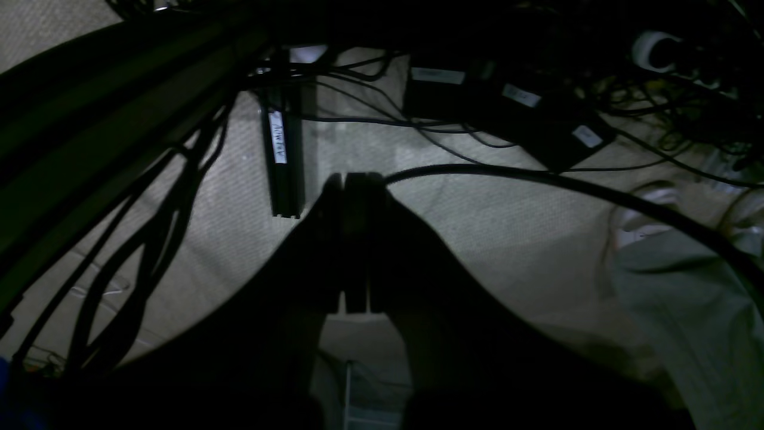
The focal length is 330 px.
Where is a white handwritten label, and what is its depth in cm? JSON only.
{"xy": [277, 124], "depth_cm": 58.1}
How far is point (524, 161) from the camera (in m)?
0.629
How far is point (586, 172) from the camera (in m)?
0.615
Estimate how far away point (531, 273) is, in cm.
79.2
